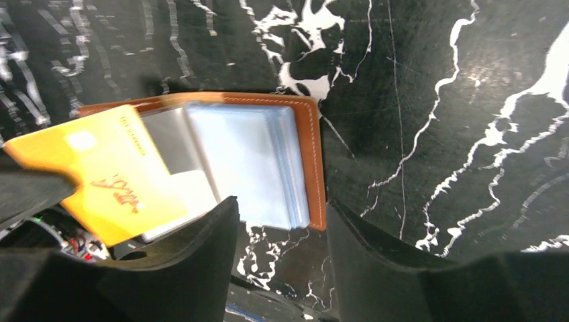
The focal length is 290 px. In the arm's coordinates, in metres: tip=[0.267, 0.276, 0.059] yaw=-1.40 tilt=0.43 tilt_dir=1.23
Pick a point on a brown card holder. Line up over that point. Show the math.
Brown card holder: at (301, 103)
Going straight down, the gripper lands at: (301, 164)
Offset right in the image ≈ -0.003 m
Offset up in the image ≈ 0.038 m
Image right, in the arm's axes = (cos(yaw), sin(yaw)) = (cos(-1.40), sin(-1.40)) = (0.170, -0.985)
Image up, in the arm's axes = (-sin(yaw), cos(yaw)) = (0.985, 0.170)
Move = offset right · image right + offset up · image up = -0.003 · (0.170, -0.985) + 0.038 · (0.985, 0.170) = (0.037, 0.009) m
Target = tip + move = (0.267, 0.276) + (0.037, 0.009) = (0.304, 0.285) m
Length of the move = √(0.037² + 0.009²) = 0.038 m
Lined up already (within 0.02 m)? 0.038 ≥ 0.02, so no
